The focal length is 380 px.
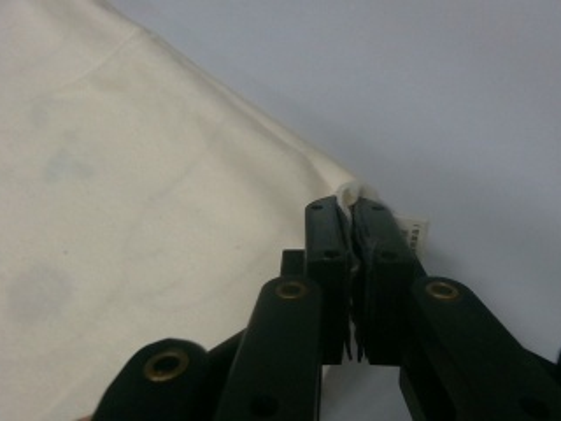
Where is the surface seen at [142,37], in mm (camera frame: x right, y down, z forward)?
(-67, -84, 190)

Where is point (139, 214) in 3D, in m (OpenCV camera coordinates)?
(-0.049, 0.002, 0.136)

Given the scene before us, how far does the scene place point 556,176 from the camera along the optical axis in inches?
5.10

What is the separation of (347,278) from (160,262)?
0.216ft

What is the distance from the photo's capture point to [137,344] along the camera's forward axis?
0.335 feet

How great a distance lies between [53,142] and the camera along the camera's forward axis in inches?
6.72

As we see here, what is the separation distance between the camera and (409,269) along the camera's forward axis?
2.88 inches

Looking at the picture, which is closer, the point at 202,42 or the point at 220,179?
the point at 220,179

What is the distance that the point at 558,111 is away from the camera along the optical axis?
0.14 m

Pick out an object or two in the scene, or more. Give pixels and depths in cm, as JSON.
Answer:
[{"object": "fabric", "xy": [111, 192], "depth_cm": 14.7}, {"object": "small white label", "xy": [416, 234], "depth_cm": 10.1}]

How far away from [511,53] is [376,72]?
59 mm

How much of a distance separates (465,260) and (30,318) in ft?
0.48

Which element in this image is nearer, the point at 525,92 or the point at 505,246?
the point at 505,246

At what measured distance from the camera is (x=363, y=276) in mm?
82

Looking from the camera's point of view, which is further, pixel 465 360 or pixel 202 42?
pixel 202 42

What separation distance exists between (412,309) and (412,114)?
10.3 centimetres

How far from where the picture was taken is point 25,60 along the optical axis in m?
0.20

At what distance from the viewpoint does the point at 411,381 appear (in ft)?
0.23
